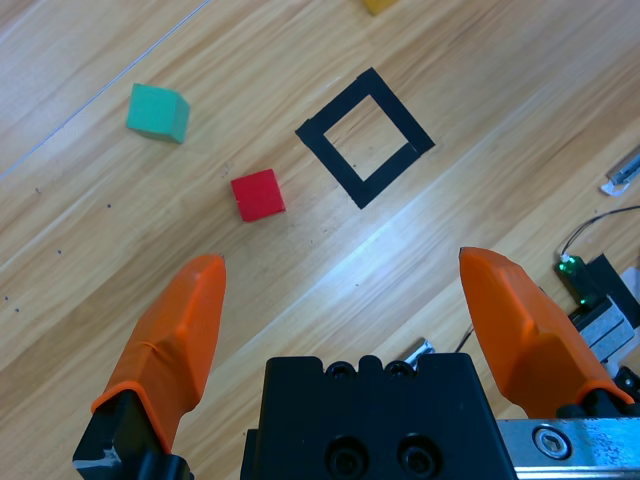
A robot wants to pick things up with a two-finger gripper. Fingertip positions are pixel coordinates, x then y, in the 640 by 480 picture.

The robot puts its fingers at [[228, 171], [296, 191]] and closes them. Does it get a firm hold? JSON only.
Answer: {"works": true}

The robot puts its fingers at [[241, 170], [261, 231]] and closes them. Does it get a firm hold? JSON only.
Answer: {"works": true}

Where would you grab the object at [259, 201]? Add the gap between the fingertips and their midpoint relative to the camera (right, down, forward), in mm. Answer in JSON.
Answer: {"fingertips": [[231, 208], [291, 188]], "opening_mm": 61, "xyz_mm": [-56, -44, 384]}

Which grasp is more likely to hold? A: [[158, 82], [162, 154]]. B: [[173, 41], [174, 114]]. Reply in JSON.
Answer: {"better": "A", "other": "finger_hits_object"}

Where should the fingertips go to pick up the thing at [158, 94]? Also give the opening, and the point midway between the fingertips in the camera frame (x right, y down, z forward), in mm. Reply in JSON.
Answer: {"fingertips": [[158, 162], [170, 76]], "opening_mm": 84, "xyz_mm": [-149, -120, 377]}

